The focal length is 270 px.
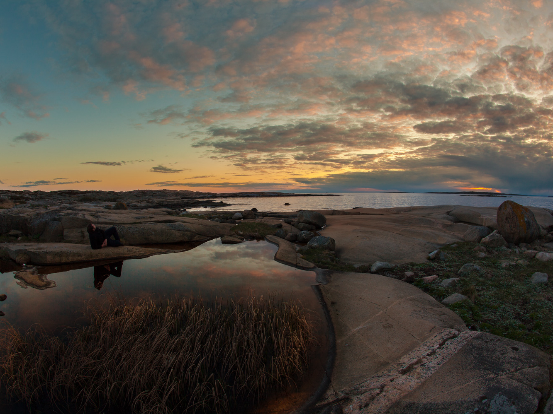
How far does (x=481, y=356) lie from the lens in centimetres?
523

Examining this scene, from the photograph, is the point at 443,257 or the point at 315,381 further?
the point at 443,257

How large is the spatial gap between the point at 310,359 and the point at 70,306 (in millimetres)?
7317

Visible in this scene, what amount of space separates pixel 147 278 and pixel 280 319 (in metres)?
6.39

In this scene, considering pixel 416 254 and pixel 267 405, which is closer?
pixel 267 405

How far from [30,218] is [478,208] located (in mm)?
40920

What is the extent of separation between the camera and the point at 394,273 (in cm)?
1162

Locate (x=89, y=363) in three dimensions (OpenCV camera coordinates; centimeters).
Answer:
(-368, 310, 524)

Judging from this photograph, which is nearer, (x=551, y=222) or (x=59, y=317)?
(x=59, y=317)

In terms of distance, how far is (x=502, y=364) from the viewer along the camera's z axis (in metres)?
4.94

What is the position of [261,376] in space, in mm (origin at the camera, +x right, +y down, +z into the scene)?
(-289, 3296, 5246)

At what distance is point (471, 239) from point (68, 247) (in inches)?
881

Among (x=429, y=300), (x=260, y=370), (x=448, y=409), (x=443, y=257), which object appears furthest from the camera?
(x=443, y=257)

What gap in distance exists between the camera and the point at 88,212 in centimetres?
1865

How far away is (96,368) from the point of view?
5232mm

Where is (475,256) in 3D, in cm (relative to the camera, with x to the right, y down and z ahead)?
(951, 240, 1330)

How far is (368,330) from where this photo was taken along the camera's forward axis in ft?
22.7

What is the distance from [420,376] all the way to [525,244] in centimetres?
1520

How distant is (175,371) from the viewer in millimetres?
5137

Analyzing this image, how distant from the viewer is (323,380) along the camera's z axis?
5499 mm

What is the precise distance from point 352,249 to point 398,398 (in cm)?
1106

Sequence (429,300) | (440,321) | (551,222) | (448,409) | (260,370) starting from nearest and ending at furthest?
1. (448,409)
2. (260,370)
3. (440,321)
4. (429,300)
5. (551,222)

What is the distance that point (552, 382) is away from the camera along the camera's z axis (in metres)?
4.52
